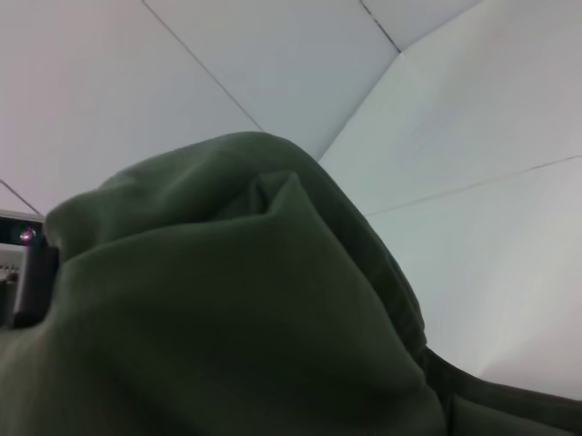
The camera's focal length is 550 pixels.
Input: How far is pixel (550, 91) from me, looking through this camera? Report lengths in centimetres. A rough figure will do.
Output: approx. 58 cm
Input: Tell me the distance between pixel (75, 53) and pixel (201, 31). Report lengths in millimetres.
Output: approx. 227 mm
